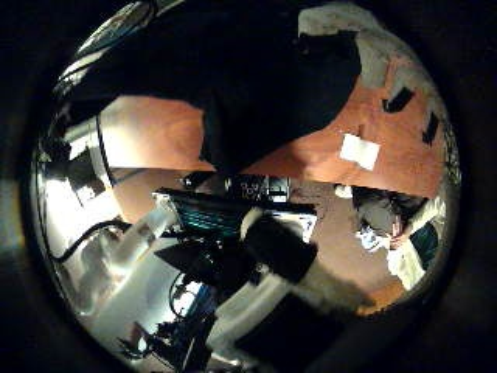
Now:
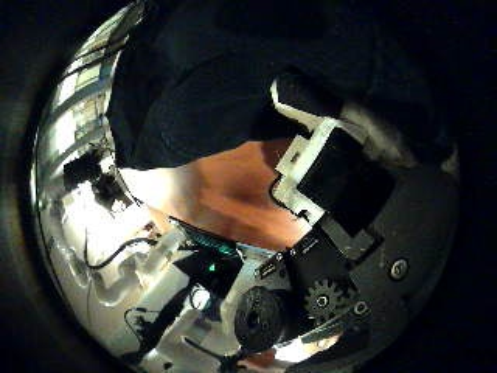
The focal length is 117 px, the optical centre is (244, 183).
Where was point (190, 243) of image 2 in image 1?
[178, 228]
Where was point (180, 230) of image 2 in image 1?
[170, 207]
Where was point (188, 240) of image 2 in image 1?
[177, 223]
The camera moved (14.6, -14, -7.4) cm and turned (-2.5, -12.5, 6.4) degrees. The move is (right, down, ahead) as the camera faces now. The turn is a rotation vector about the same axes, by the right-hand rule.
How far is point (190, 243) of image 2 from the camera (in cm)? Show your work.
Same point in image 1: (178, 228)
Lens distortion: too large to triangulate
Depth by eye ~ 58.9 cm
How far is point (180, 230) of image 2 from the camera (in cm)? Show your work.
Same point in image 1: (170, 207)
Lens distortion: too large to triangulate
Depth by eye ~ 53.2 cm
